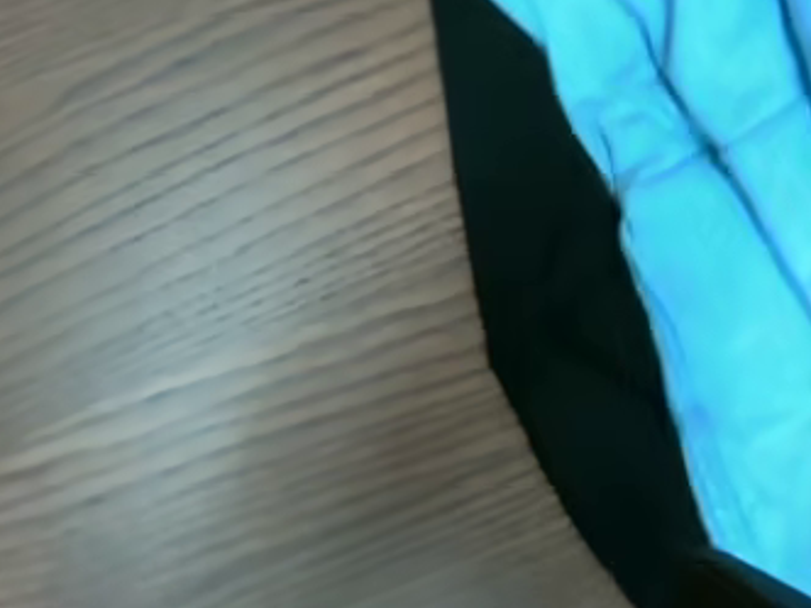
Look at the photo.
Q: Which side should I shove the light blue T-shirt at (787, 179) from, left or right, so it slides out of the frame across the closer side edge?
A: Left.
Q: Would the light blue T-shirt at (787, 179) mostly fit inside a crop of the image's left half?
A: No.
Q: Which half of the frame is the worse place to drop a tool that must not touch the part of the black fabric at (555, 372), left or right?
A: Right.
